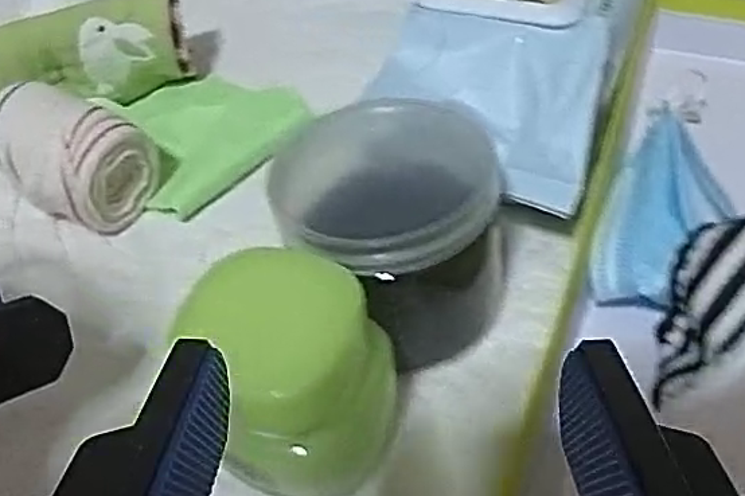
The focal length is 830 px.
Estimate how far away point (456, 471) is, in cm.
22.7
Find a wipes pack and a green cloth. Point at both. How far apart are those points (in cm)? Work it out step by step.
Wipes pack: pixel (522, 31), depth ≈ 28.5 cm
Green cloth: pixel (104, 49), depth ≈ 36.9 cm
Gap across the image ≈ 17.9 cm
Depth gap = 36.9 − 28.5 = 8.4 cm
Total distance = √(gap across the image² + depth gap²) = √(17.9² + 8.4²) = 19.8 cm
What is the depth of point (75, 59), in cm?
37.0
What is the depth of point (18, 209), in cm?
34.1
